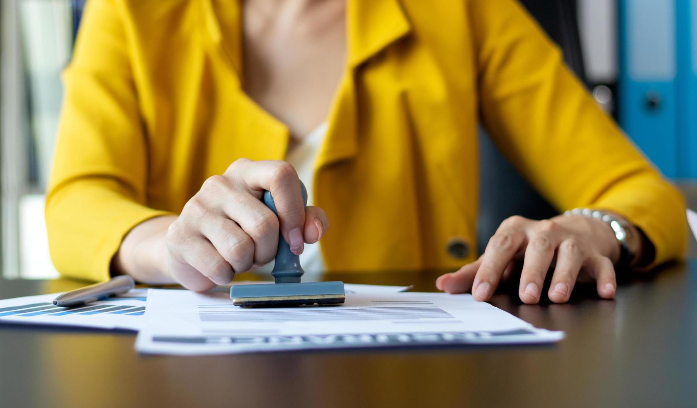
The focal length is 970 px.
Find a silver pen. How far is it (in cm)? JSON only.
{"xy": [95, 292], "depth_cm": 55.8}
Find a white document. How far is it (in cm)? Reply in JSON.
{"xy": [324, 324], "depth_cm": 46.1}
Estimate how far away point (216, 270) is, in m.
0.55
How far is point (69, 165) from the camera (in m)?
0.82
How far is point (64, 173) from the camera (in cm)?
81.6
